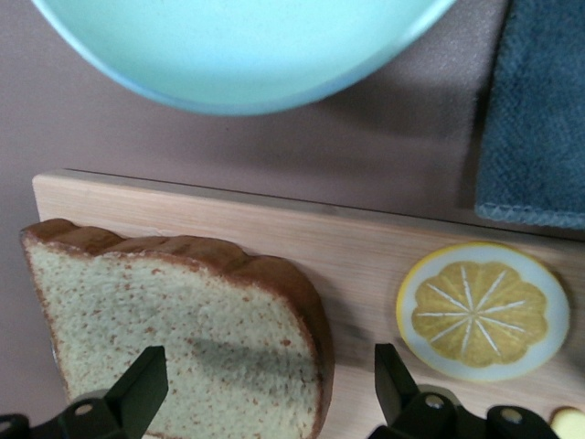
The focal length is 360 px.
Considering only the image, should the cutting board at column 356, row 255 be slid left or right to align with the gripper?
A: right B: left
B
Of the two objects the slice at column 239, row 322 and the plate at column 212, row 57, which is at the greater distance from the gripper's fingertips?
A: the slice B: the plate
B
Which way, up or down in the image, would the cutting board at column 356, row 255 have to slide to end up at the slice at column 239, row 322?
A: up B: down
B
